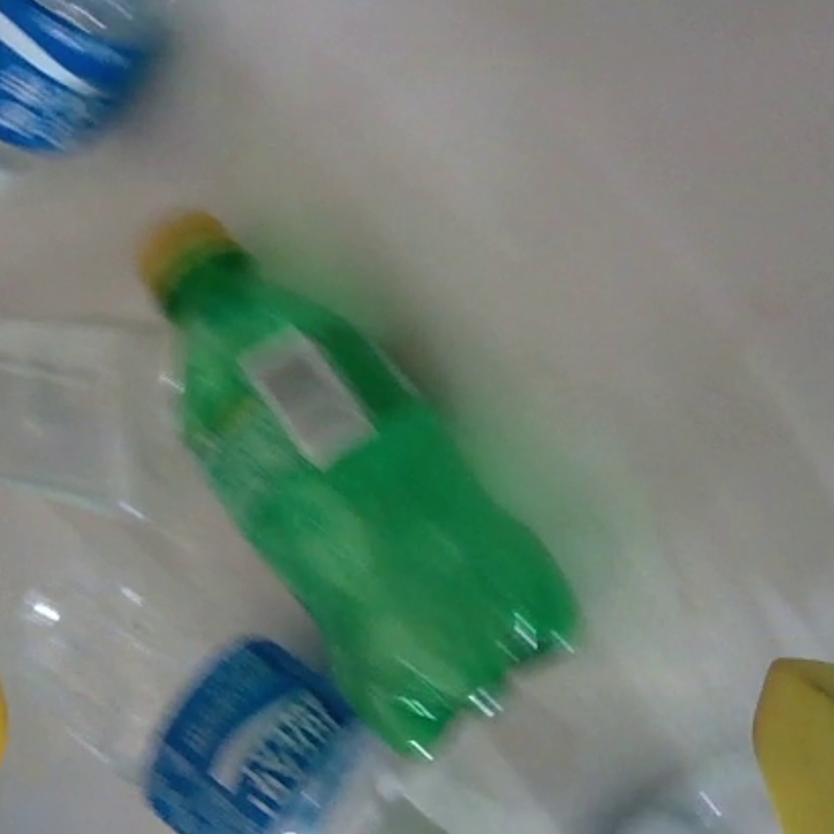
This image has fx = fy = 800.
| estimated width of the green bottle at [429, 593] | 5.7 cm |
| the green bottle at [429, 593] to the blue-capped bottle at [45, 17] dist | 18.7 cm |
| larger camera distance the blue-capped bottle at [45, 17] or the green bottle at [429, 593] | the blue-capped bottle |
